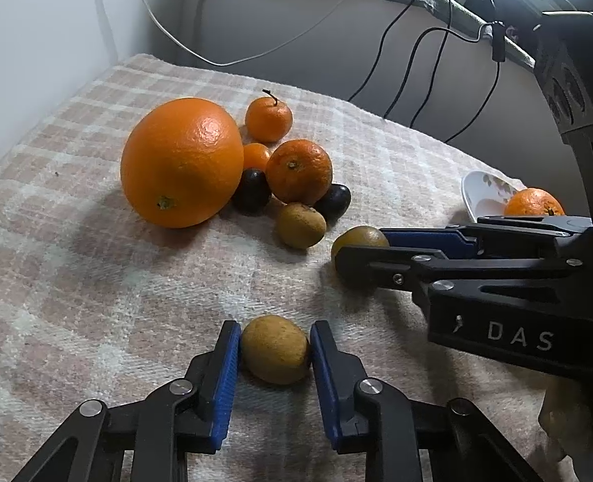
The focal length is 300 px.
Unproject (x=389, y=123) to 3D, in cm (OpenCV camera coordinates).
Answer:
(11.0, -13.8, 32.7)

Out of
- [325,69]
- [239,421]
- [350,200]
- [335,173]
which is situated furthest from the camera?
[325,69]

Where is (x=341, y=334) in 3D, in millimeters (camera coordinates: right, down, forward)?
(22, 45, 139)

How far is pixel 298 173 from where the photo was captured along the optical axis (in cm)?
16.1

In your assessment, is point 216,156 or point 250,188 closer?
point 216,156

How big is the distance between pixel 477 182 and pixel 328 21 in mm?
318

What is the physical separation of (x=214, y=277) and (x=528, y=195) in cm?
26.5

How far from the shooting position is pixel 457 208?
252mm

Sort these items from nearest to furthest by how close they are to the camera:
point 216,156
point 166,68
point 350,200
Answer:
point 216,156 < point 350,200 < point 166,68

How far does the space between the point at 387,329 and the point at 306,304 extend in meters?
0.04

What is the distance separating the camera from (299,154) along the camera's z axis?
0.528ft

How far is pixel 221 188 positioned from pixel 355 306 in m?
0.09

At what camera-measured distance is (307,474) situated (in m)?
0.09

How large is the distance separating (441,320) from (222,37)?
49.3cm

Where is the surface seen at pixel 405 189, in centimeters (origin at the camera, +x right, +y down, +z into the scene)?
(9.1, -4.3, 23.9)

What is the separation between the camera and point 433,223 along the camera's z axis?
0.22 meters

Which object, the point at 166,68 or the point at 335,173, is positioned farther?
the point at 166,68

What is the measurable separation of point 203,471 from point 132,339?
0.06 metres

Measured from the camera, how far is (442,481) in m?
0.05

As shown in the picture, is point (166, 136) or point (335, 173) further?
point (335, 173)

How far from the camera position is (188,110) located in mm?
127

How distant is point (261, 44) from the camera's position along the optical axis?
0.40m

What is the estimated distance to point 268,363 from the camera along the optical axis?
0.10m
